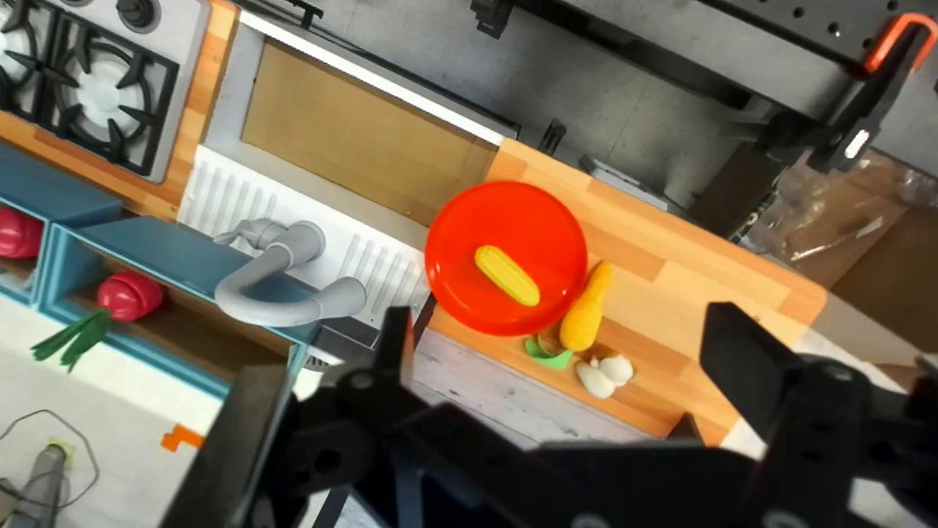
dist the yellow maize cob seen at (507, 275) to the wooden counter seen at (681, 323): 215 mm.
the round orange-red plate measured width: 187 mm.
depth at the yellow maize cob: 620 mm.
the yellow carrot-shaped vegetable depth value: 611 mm.
